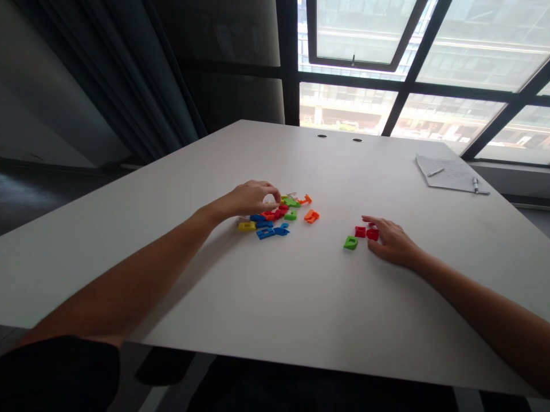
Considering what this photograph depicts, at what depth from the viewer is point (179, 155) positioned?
788mm

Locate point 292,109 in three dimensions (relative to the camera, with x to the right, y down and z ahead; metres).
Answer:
(0.152, -1.038, 1.458)

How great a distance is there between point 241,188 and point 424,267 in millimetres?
404

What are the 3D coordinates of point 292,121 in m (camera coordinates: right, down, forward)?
(0.155, -0.950, 1.526)

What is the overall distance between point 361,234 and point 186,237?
0.340 meters

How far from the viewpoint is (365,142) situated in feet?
3.001

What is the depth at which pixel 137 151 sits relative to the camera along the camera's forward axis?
2.079 meters

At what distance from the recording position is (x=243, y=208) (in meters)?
0.362

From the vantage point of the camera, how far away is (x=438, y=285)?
249 mm

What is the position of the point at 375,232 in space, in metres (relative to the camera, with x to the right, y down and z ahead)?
(0.242, 0.086, 0.388)

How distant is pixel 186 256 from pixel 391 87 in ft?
5.478

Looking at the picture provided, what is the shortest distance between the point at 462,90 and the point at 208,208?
182.8 cm

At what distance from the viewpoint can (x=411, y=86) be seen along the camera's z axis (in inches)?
39.93

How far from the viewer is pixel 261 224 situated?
44.8cm

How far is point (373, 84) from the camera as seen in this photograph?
1.045m

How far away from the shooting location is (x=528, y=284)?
0.824 ft

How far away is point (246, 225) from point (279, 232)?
0.081m
